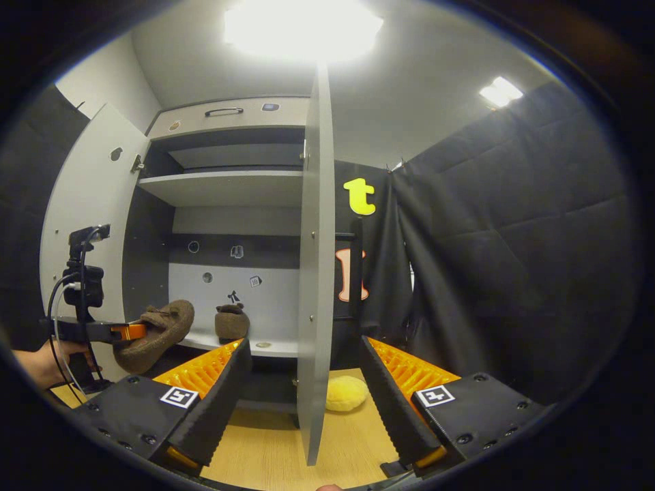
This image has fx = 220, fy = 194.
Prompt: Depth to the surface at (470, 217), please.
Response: 80.6 cm

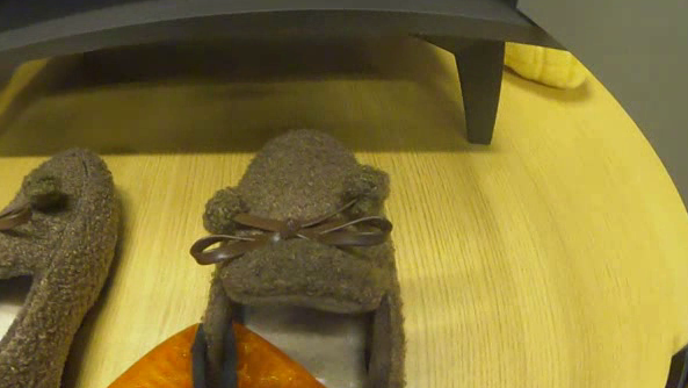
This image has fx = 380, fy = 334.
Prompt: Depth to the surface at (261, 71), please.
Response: 33.3 cm

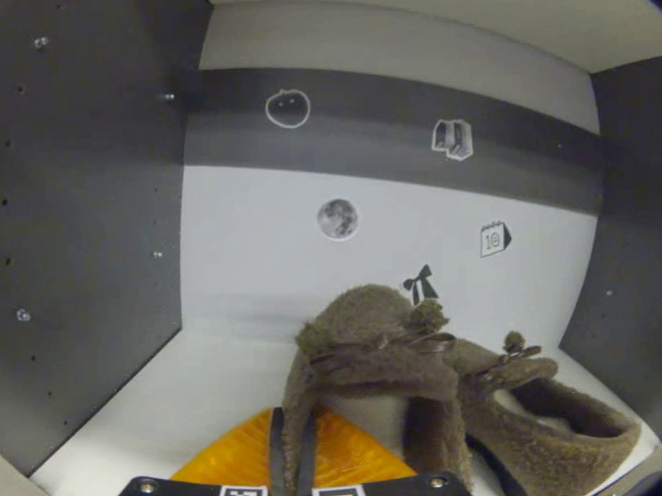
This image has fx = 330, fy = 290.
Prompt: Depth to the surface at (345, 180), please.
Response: 30.2 cm

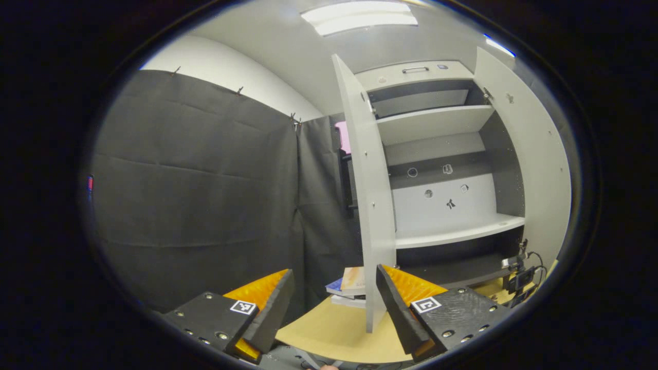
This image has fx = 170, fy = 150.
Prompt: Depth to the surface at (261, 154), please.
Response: 105.4 cm

